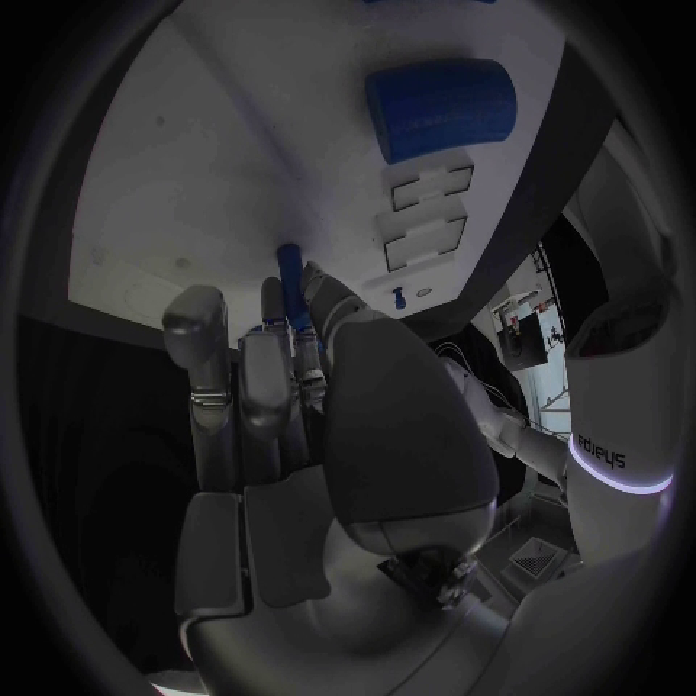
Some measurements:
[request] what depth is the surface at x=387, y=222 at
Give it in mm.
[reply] 125
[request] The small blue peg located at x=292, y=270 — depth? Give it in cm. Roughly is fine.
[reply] 12
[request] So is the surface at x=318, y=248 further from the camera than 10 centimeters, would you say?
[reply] yep
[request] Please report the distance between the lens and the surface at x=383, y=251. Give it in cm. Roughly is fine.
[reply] 17
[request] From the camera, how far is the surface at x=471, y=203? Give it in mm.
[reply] 125
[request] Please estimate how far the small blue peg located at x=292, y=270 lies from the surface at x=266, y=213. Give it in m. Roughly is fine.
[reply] 0.03
